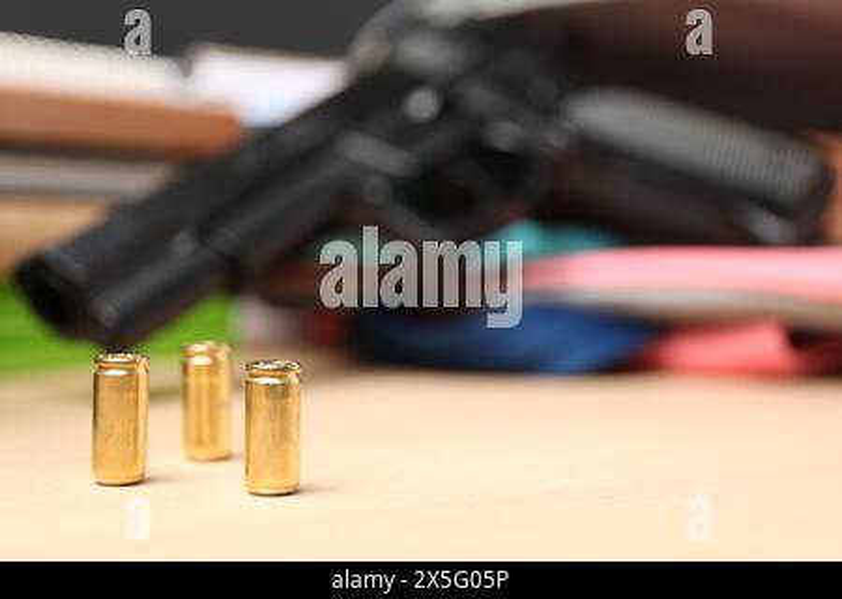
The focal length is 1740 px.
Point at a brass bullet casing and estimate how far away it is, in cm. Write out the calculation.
Location: (272, 427)
Endpoints: (272, 493), (274, 360)
Apparent span = √((274 - 272)² + (493 - 360)²) = 133 px
True span ≈ 2.1 cm
Distance = focal length · true span / apparent span = 1740 · 2.1 / 133 = 27.5 cm
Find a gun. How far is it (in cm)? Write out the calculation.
Location: (431, 176)
Endpoints: (15, 272), (801, 143)
Apparent span = √((801 - 15)² + (272 - 143)²) = 797 px
True span ≈ 19.3 cm
Distance = focal length · true span / apparent span = 1740 · 19.3 / 797 = 42.1 cm
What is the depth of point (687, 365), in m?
0.408
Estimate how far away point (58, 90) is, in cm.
45.3
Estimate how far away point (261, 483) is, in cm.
26.6
